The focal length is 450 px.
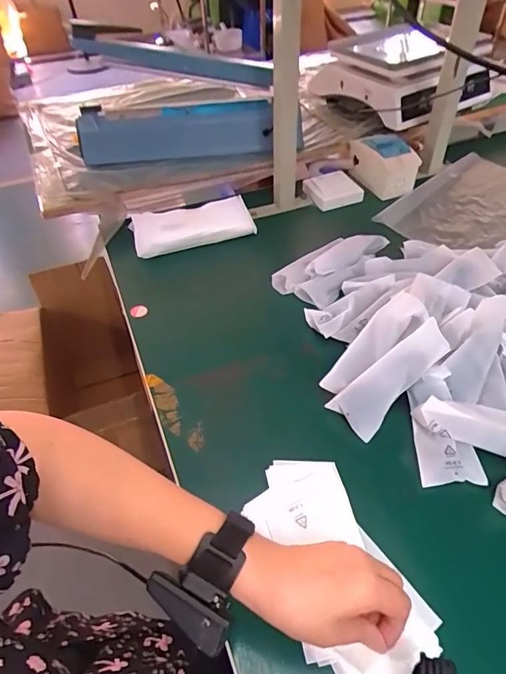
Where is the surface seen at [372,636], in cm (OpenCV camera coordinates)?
(9.1, 22.7, 34.2)

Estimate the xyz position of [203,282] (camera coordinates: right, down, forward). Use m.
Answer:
(-0.096, -0.104, 0.866)

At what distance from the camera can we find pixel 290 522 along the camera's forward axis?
1.384 feet

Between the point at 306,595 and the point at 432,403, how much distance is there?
234mm

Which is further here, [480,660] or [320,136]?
[320,136]

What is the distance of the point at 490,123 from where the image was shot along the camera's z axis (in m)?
1.018

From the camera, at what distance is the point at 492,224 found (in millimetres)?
786

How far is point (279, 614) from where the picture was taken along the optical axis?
318 millimetres

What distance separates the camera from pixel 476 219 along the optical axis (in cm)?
79.8

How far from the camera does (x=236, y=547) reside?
0.324 metres

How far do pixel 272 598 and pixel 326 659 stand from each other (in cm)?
9.1

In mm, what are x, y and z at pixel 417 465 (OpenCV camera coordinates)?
(173, 135, 474)

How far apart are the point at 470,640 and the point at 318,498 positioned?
0.178 metres

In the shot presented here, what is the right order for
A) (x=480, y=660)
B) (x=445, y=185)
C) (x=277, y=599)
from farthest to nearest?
(x=445, y=185), (x=480, y=660), (x=277, y=599)

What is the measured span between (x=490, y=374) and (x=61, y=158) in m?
0.841

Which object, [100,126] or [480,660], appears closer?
[480,660]

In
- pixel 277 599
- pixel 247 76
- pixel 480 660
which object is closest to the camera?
pixel 277 599

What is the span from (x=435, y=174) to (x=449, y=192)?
2.25 inches

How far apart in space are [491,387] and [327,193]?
46.2cm

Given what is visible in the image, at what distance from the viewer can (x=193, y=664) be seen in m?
0.443

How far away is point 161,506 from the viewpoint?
33.9cm

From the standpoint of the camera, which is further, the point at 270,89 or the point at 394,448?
the point at 270,89

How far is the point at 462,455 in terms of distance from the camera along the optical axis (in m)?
0.455
